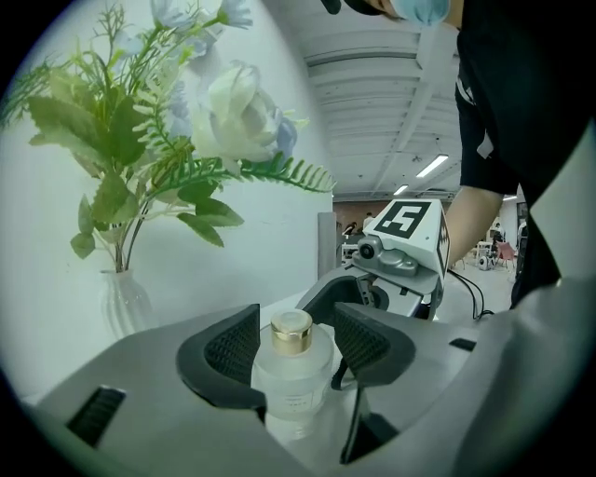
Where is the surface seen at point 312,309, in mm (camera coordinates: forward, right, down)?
(146, 15, 79)

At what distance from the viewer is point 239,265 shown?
310mm

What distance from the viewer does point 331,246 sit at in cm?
109.4

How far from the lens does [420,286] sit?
9.5cm

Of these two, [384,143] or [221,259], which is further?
[384,143]

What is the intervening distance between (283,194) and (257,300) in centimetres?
39.4

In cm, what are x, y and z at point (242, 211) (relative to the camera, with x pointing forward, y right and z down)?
(32.2, -13.6, -6.3)

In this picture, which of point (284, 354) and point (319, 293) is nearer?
point (284, 354)

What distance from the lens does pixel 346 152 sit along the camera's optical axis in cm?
286.6

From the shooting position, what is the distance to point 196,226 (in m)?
0.075

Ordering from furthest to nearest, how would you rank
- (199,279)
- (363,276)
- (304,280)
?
(304,280)
(199,279)
(363,276)

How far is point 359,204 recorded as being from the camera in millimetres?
4873

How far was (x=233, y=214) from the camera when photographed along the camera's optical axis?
11.9cm

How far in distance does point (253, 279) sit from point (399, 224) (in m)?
0.345

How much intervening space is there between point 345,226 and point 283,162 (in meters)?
5.344

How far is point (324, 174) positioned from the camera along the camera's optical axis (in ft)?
0.292

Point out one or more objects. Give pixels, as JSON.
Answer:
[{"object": "small bottle", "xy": [292, 373]}]

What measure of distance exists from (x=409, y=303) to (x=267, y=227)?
397 mm
